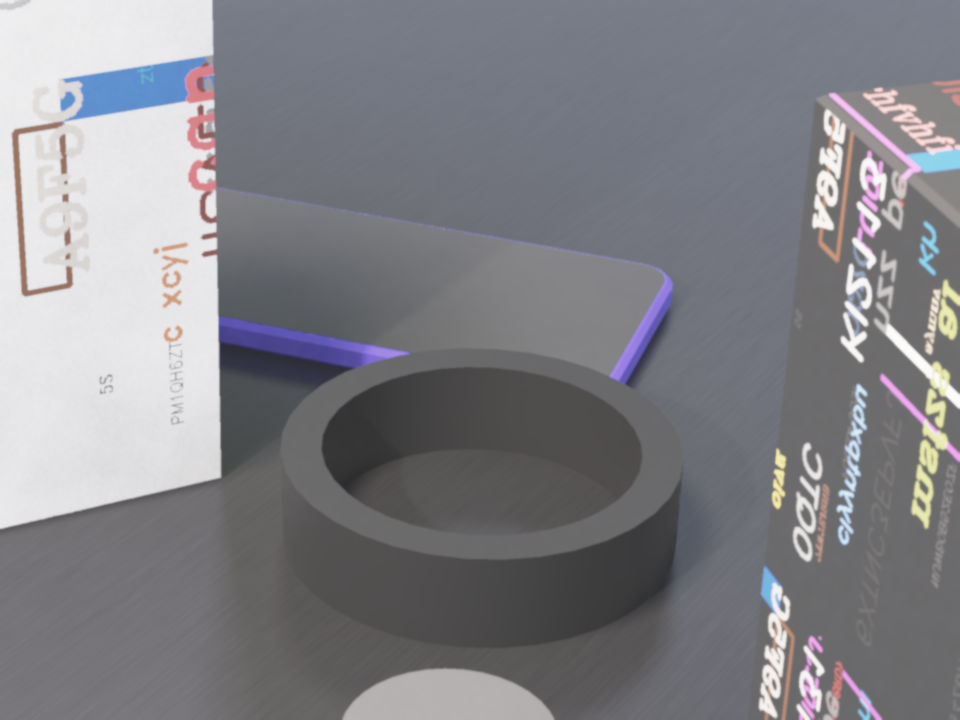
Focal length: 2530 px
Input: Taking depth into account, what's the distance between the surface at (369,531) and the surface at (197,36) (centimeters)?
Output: About 11.7 centimetres
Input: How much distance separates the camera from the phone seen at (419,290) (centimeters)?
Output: About 70.0 centimetres
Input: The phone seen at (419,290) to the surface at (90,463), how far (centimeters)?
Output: About 12.9 centimetres
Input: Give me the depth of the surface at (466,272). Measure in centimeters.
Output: About 71.0 centimetres
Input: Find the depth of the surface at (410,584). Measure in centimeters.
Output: About 56.4 centimetres
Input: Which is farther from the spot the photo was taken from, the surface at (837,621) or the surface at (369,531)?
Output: The surface at (369,531)
